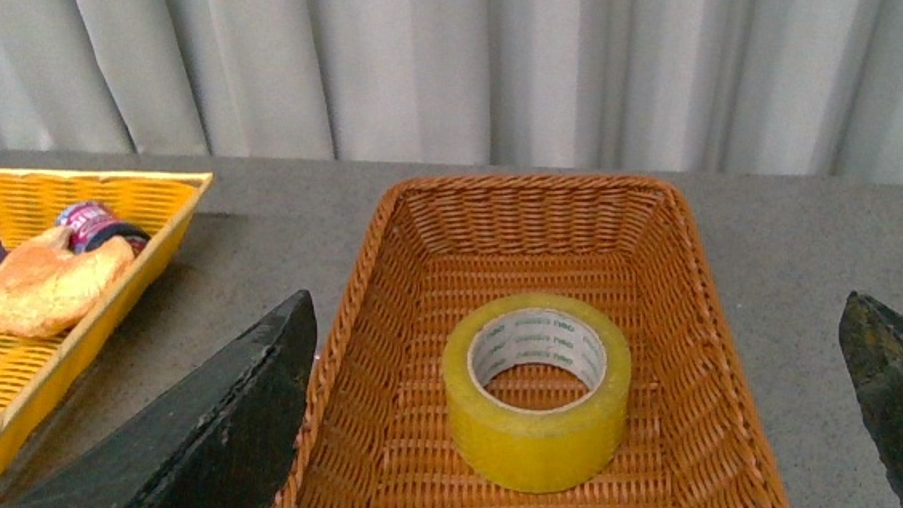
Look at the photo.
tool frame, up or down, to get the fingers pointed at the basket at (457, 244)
down
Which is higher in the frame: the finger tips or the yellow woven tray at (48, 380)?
the finger tips
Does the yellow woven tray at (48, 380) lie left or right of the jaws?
left
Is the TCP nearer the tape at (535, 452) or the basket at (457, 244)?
tape
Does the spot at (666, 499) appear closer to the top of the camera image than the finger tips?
no
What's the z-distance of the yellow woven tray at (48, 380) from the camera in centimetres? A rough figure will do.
39
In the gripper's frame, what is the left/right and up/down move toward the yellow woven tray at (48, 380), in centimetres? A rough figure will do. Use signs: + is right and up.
[-29, -24]
